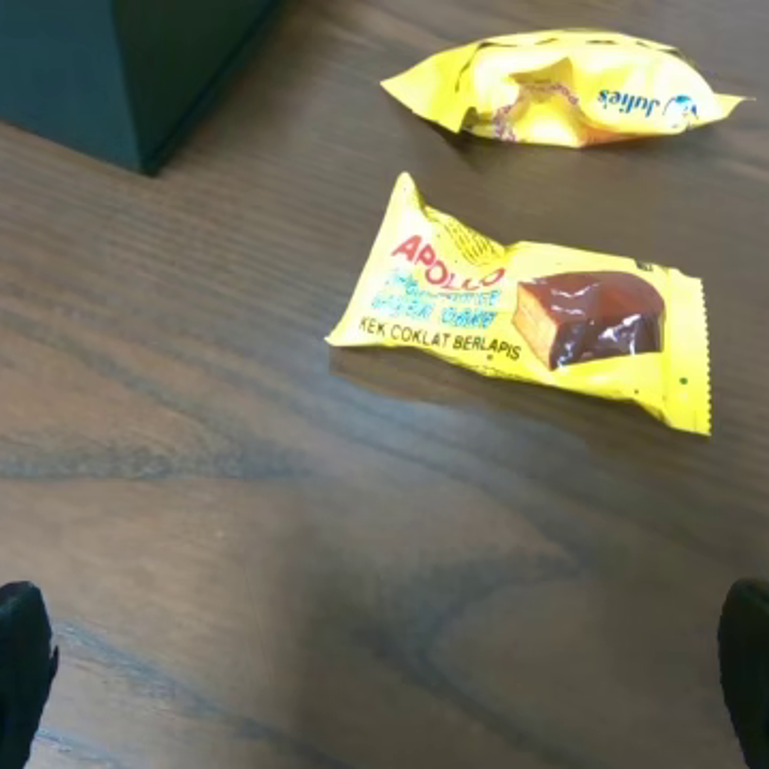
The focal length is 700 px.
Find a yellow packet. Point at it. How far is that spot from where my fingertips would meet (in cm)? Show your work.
Where the fingertips would meet: at (372, 636), depth ~ 9.5 cm
Yellow packet: at (582, 321), depth ~ 19.5 cm
Ahead = object depth - fingertip depth = 19.5 - 9.5 = 10.0 cm
Right of the fingertips ~ 5.9 cm
Down from the fingertips ~ -5.2 cm
Distance = sqrt(ahead**2 + right**2 + down**2) = sqrt(10.0**2 + 5.9**2 + (-5.2)**2) = 12.7 cm
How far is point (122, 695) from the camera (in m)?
0.158
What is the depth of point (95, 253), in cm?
21.2
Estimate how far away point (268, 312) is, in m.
0.211
